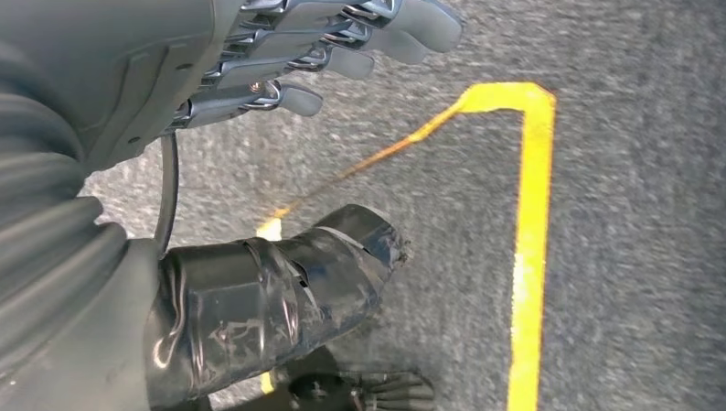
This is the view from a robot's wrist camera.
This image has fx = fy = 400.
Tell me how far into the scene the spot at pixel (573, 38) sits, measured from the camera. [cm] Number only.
48.5

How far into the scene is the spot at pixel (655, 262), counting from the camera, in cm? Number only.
49.1

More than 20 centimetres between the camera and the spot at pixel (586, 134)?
yes

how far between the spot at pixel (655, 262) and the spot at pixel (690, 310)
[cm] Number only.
7.9

